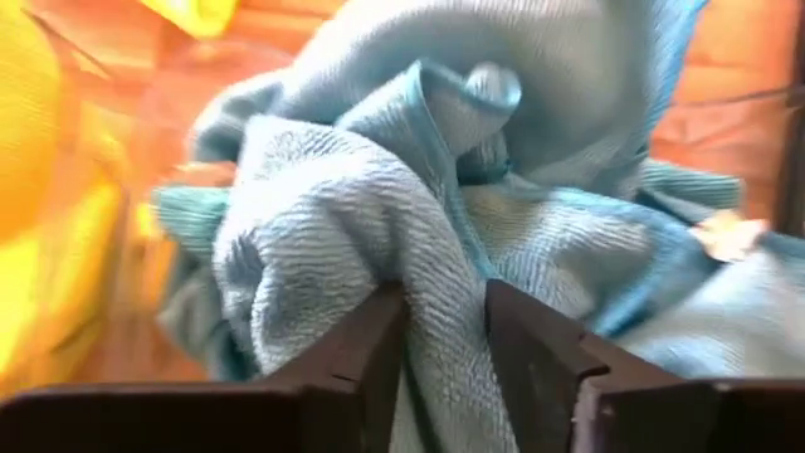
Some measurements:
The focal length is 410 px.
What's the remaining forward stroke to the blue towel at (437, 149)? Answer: 1.9 cm
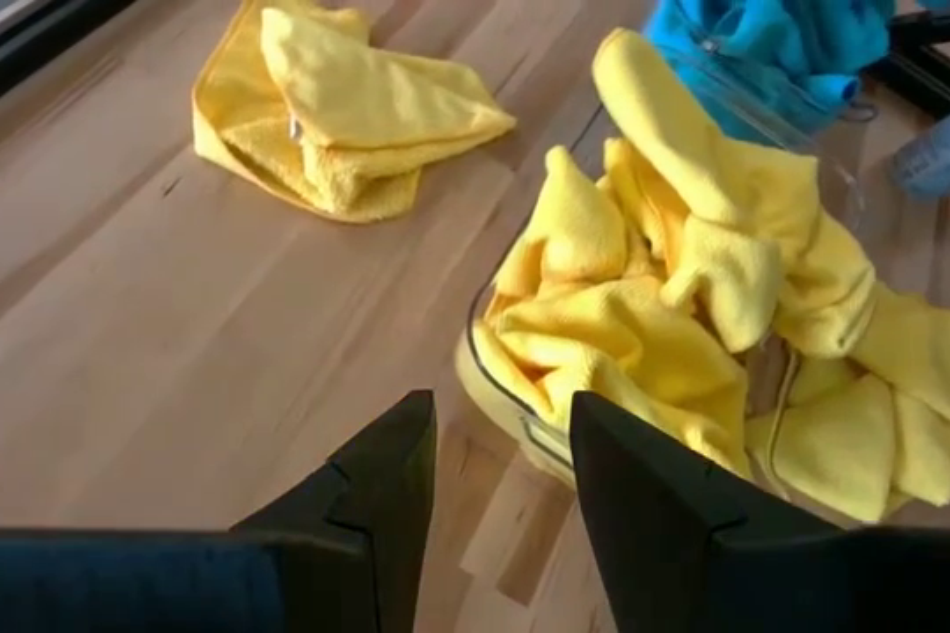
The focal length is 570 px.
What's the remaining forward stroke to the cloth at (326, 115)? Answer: 27.5 cm
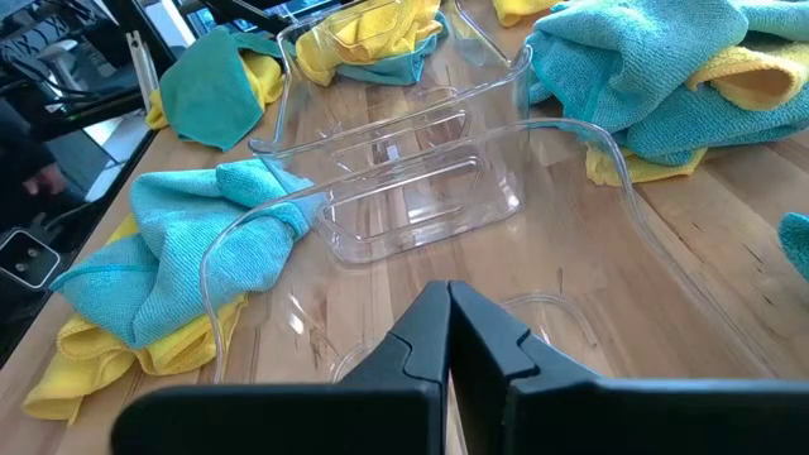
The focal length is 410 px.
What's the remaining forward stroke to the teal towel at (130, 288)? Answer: 13.6 cm
